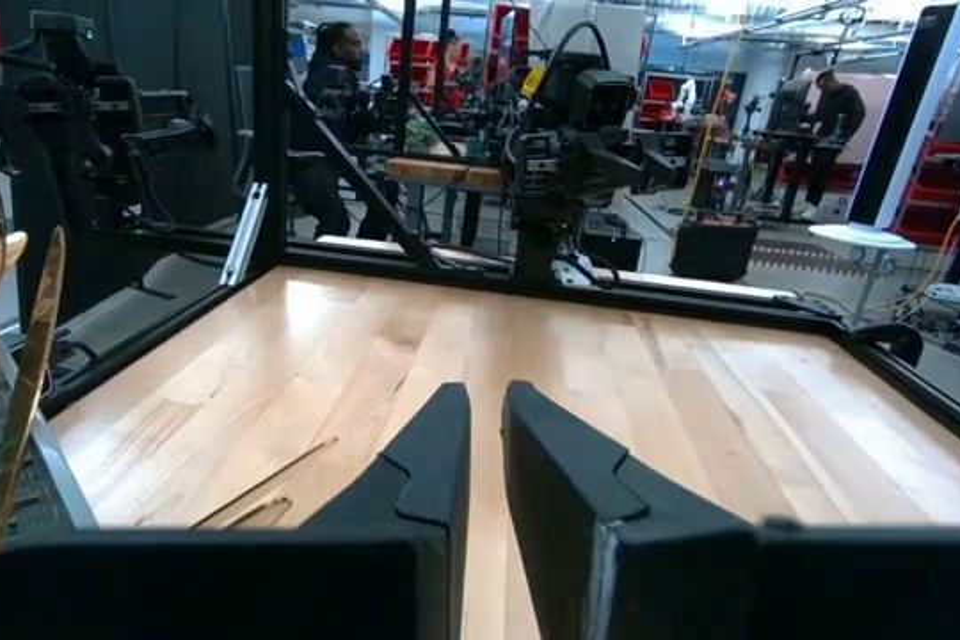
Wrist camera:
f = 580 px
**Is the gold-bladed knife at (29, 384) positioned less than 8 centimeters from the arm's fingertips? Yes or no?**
No

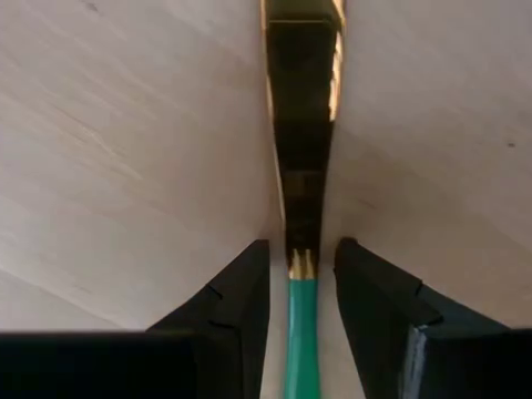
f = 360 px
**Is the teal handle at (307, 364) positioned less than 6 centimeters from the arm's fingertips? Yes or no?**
Yes

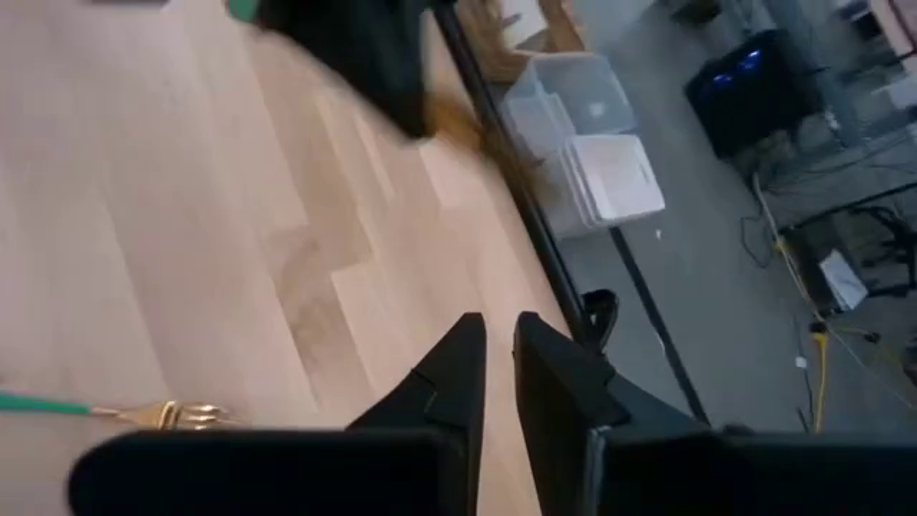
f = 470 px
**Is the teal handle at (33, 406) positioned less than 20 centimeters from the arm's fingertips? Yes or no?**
No

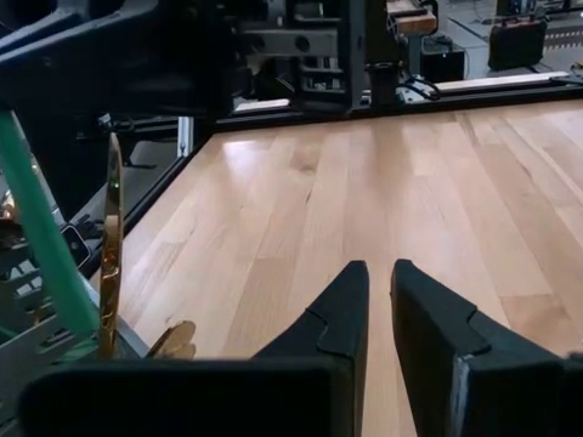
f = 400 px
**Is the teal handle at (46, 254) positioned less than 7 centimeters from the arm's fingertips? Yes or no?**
No

